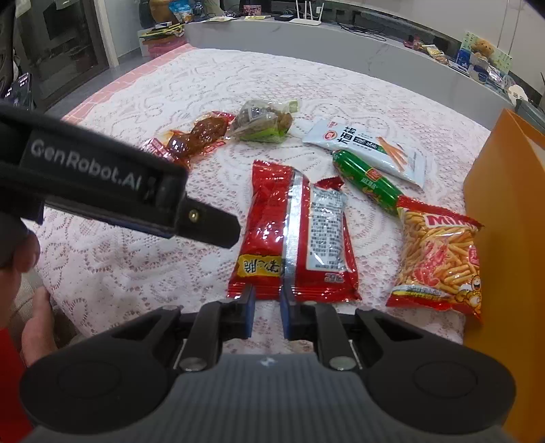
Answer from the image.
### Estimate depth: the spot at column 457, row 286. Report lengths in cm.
Its depth is about 13.8 cm.

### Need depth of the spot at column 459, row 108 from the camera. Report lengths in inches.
It's roughly 44.6 in from the lens.

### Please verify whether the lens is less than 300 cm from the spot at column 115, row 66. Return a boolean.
True

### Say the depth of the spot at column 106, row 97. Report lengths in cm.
It's 39.7 cm away.

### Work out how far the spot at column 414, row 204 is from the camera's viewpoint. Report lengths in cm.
Close to 18.7 cm.

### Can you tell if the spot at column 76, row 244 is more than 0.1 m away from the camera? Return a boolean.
True

